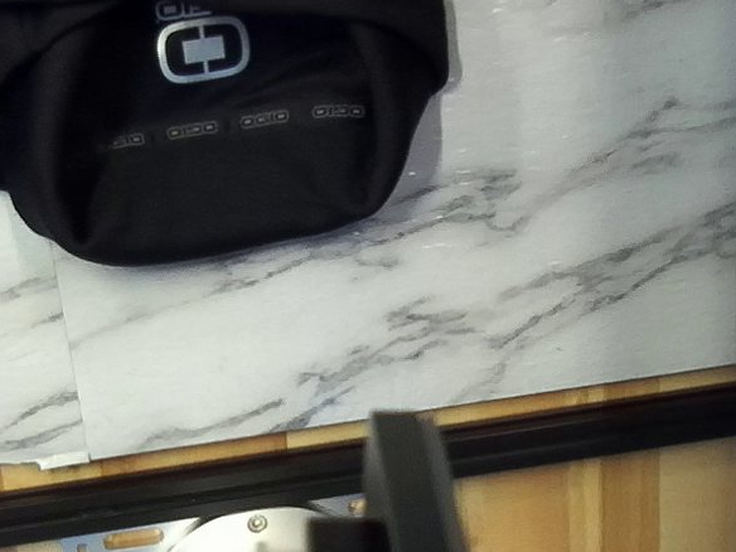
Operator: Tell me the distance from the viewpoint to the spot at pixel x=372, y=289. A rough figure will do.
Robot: Approximately 60 centimeters.
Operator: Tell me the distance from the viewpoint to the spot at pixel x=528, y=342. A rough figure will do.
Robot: Approximately 62 centimeters.
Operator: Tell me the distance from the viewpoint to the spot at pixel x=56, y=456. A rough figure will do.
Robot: Approximately 59 centimeters.
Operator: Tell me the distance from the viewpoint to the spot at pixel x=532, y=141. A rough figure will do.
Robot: Approximately 59 centimeters.
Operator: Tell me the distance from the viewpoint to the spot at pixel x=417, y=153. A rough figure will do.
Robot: Approximately 59 centimeters.
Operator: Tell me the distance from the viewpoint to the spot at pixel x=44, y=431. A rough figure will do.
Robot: Approximately 59 centimeters.
